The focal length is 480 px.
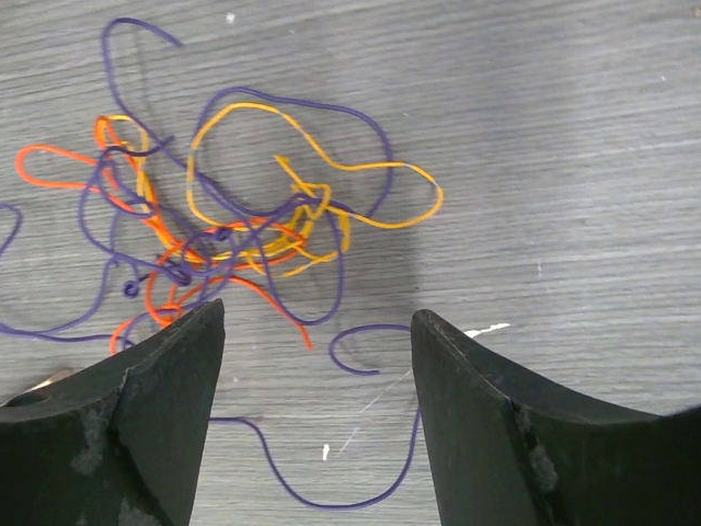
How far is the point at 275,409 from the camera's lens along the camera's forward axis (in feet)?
0.72

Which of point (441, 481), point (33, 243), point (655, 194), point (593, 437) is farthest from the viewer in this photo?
point (33, 243)

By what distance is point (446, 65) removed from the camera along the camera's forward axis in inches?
7.28

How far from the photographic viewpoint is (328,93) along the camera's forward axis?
0.19 meters

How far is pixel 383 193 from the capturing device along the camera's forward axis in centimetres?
19.7

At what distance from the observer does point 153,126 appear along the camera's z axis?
0.659ft

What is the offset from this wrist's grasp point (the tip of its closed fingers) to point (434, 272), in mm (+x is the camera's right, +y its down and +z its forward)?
(46, -13, 52)

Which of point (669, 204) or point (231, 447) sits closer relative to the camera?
point (669, 204)

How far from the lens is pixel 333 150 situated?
0.20 m

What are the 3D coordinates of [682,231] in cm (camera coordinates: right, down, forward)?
(12.8, -1.2, 18.8)

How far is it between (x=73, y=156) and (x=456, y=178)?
0.17m

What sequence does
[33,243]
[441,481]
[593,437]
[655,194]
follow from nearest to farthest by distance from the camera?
[593,437] < [441,481] < [655,194] < [33,243]

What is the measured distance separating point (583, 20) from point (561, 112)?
0.108ft

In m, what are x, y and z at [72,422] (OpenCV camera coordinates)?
(-0.036, 0.021, 0.060)

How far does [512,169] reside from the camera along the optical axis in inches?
7.48

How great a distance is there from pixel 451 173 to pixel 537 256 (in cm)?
4.8

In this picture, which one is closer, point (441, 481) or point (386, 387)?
point (441, 481)

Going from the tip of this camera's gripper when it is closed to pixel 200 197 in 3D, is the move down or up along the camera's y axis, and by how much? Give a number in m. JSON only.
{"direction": "up", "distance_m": 0.046}

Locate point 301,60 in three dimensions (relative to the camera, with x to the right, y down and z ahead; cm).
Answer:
(-2.0, -8.2, 19.0)

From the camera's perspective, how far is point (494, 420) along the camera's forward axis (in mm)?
79

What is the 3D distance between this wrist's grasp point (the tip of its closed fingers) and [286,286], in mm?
62

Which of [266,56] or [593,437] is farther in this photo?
[266,56]

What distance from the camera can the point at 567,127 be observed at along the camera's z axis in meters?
0.18

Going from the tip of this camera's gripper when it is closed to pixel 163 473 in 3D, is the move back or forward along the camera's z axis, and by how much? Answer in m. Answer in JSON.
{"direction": "back", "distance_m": 0.054}

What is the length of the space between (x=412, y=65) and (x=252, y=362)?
145 millimetres

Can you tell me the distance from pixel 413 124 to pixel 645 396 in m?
0.15

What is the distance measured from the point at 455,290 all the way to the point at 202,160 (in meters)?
0.12
